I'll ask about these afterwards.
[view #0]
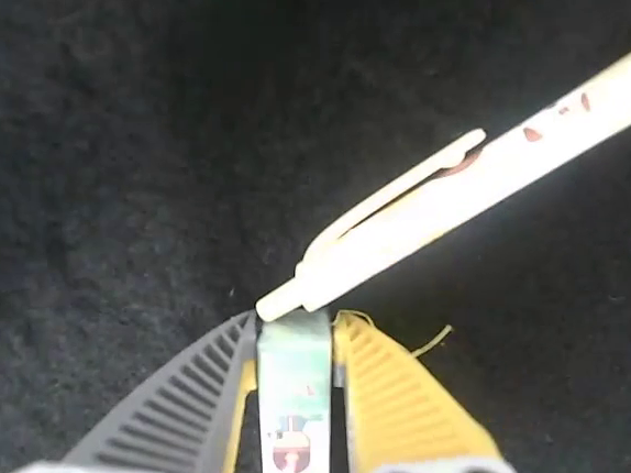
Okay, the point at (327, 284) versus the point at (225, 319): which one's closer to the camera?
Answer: The point at (327, 284) sits closer.
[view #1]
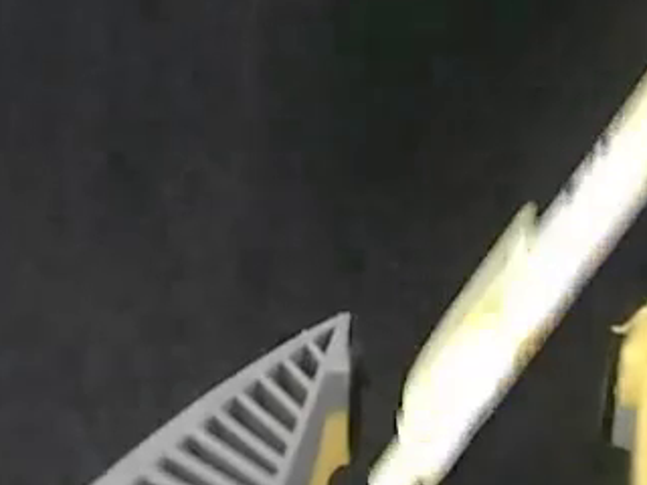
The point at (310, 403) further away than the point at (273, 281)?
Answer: no
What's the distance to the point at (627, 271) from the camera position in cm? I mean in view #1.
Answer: Somewhere near 18.0 cm.
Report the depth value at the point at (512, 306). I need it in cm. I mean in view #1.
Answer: Close to 18.5 cm.
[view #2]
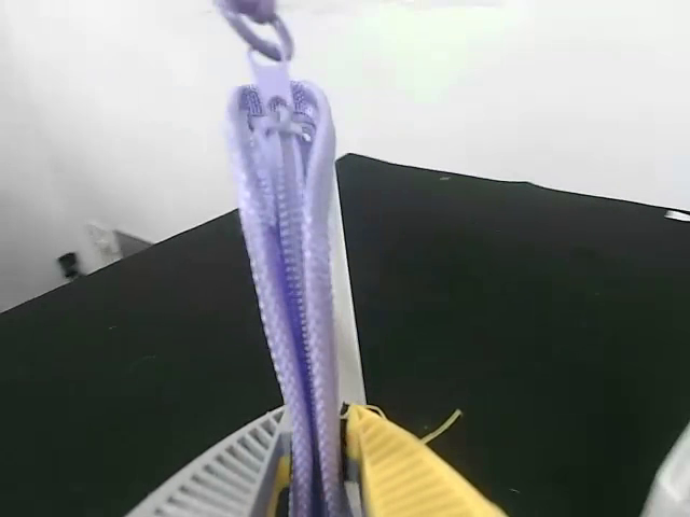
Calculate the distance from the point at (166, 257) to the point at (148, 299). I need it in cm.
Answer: Roughly 5.1 cm in a straight line.
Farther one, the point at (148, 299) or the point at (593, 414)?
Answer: Looks like the point at (148, 299).
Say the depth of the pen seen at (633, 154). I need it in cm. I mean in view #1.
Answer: Roughly 17.9 cm from the viewpoint.
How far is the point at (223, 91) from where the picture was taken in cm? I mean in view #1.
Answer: Estimated at 20.1 cm.
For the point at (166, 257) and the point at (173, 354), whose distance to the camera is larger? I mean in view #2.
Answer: The point at (166, 257) is further.
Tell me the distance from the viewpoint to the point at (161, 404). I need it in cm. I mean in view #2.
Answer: Roughly 29.8 cm.
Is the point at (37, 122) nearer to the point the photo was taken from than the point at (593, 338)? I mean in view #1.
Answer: no
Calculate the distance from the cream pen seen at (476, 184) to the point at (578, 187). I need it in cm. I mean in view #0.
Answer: 3.6 cm or so.
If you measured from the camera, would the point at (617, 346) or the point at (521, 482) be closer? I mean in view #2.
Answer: Closer: the point at (521, 482)
